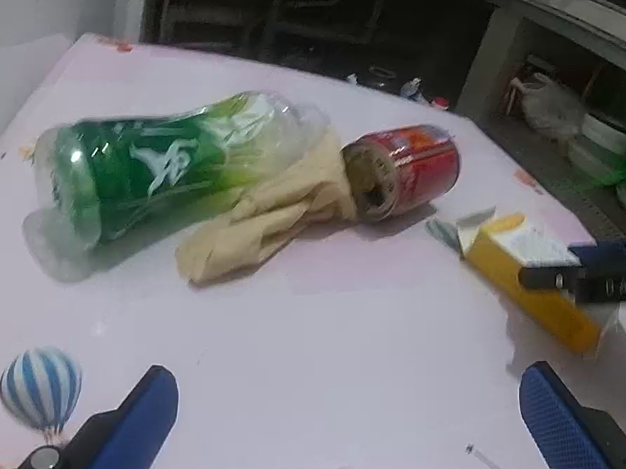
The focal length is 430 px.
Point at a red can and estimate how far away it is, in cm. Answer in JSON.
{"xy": [403, 167], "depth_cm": 28.8}
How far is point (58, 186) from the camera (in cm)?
18.0
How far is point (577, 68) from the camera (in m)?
1.11
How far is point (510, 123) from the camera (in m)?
1.11
